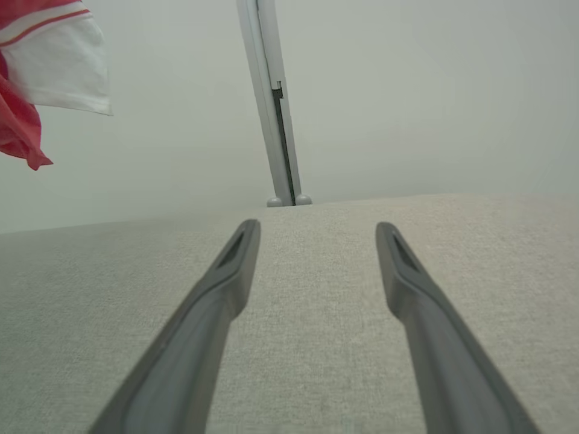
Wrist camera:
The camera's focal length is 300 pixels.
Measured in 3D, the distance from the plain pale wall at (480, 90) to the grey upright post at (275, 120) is 16 inches.
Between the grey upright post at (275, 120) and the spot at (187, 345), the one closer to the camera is the spot at (187, 345).
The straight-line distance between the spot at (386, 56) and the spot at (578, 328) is 20 inches.
